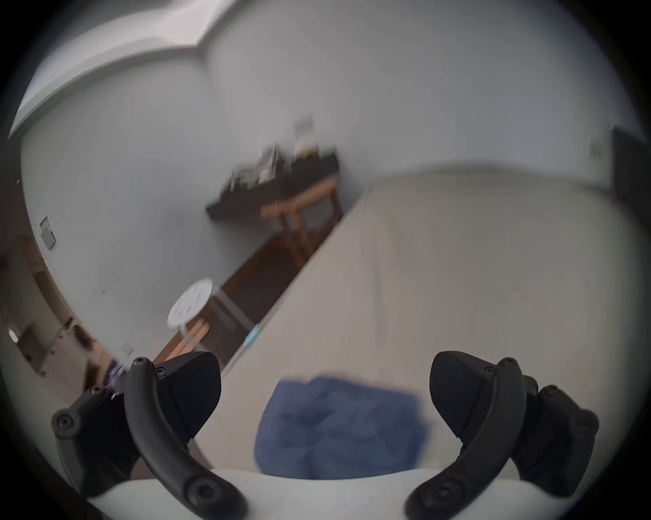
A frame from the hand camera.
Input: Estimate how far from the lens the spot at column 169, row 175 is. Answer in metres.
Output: About 1.075 metres from the camera.
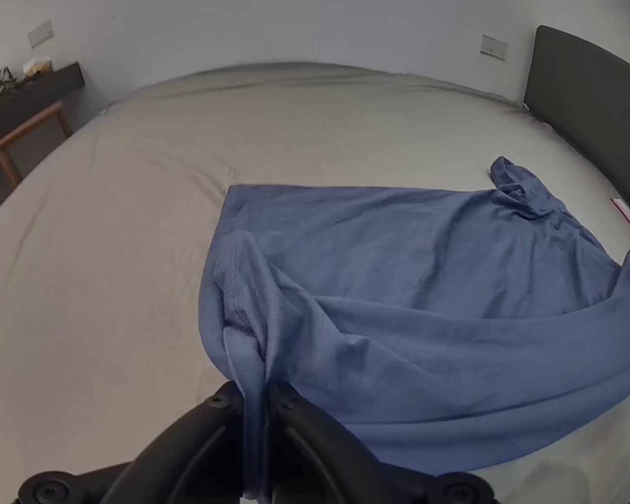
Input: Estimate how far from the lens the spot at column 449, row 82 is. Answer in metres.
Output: About 1.088 metres from the camera.
